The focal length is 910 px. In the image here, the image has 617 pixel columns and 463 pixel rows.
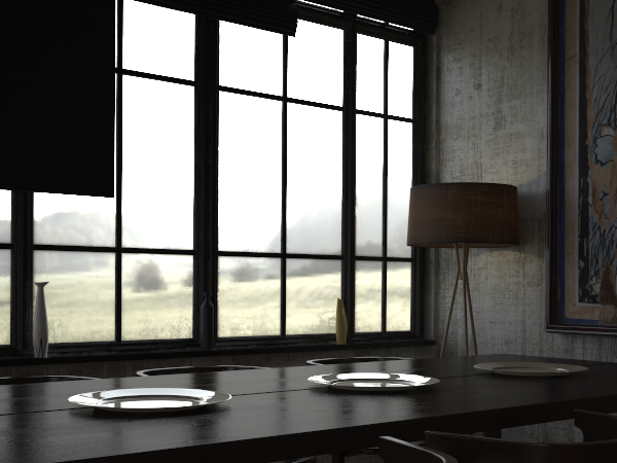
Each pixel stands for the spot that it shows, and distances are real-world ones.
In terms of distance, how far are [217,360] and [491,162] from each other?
2416 mm

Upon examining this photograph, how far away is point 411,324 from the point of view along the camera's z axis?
677cm

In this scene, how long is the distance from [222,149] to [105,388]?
260 cm

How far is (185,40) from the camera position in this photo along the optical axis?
5675 mm

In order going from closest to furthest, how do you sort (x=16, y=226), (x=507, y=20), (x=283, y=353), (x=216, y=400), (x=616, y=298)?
(x=216, y=400), (x=16, y=226), (x=616, y=298), (x=283, y=353), (x=507, y=20)

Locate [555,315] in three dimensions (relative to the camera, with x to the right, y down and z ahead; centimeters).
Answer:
(163, 55, 594)

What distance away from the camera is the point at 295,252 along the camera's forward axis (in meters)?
6.13

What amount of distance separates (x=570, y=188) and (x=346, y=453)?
2.43m

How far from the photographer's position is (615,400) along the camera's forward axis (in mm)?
3344

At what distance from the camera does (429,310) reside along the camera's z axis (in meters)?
6.81

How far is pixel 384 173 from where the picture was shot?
21.8 feet

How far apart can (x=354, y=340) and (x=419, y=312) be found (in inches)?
26.4

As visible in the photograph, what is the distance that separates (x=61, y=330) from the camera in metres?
5.09

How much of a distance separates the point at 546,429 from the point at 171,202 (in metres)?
2.86

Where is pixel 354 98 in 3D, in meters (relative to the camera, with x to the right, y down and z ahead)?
(0.32, -0.93, 6.45)

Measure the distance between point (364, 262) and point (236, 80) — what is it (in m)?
1.58

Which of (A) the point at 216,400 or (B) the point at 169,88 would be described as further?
(B) the point at 169,88

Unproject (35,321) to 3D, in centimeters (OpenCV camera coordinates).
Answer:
(-146, 48, 489)

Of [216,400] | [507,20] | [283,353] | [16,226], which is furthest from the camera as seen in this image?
[507,20]

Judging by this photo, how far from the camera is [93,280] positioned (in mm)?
5226

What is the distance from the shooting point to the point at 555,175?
591cm

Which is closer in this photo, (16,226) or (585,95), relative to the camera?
(16,226)

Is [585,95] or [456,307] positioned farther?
[456,307]
